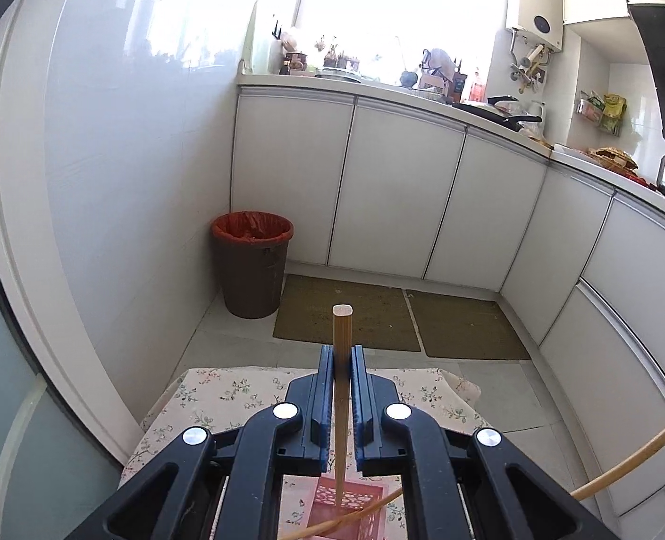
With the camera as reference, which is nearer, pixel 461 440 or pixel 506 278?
pixel 461 440

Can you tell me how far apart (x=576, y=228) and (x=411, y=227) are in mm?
633

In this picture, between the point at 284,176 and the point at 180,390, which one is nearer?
the point at 180,390

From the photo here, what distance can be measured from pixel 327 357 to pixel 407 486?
6.1 cm

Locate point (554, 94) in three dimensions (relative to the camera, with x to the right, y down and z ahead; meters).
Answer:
(1.224, -1.020, 1.044)

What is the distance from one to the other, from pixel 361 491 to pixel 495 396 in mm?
757

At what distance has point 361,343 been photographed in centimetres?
92.7

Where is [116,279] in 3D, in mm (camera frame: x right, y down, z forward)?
(-405, 12, 436)

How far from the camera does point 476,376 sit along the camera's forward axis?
2.771 ft

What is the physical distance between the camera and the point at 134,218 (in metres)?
0.470

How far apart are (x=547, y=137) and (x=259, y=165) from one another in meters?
1.489

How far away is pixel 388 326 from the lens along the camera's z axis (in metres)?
1.021

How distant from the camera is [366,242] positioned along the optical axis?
43.59 inches

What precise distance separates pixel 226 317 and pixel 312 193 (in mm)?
527

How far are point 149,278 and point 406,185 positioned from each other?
0.854 m

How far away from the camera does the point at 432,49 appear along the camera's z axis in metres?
0.952

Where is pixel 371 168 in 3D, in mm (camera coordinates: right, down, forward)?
(131, -353, 958)

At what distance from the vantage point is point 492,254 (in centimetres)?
110.6

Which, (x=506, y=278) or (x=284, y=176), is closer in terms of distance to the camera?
(x=284, y=176)

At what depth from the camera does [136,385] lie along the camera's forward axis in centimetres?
50.7

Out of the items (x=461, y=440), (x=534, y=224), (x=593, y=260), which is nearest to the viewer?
(x=461, y=440)

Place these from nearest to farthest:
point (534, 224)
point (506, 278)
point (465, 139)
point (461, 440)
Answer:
1. point (461, 440)
2. point (465, 139)
3. point (534, 224)
4. point (506, 278)

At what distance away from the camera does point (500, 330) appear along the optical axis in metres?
1.075
